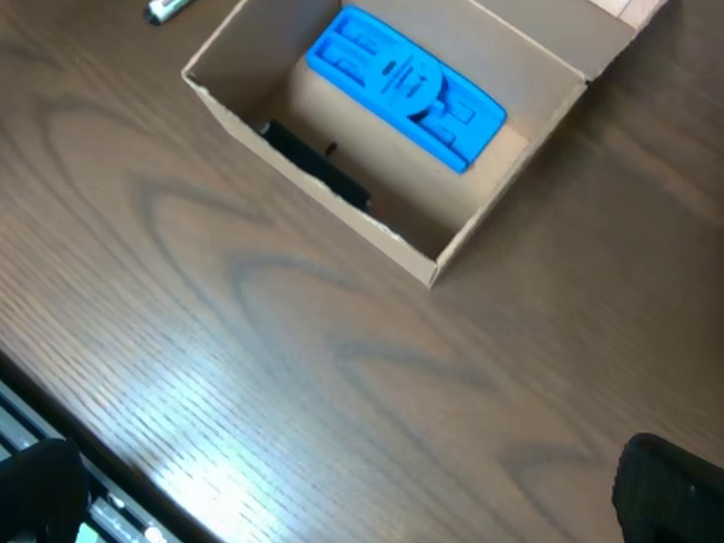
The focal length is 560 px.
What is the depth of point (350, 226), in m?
0.396
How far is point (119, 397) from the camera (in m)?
0.406
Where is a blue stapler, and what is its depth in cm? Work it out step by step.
Pixel: (404, 85)
Opposite edges: (326, 29), (486, 143)
Apparent span = sqrt((486 - 326)^2 + (143 - 29)^2) = 196 px
Physical span: about 14.3 cm
Distance = focal length * physical span / apparent span = 560 * 14.3 / 196 = 40.9 cm
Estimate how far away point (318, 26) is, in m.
0.416
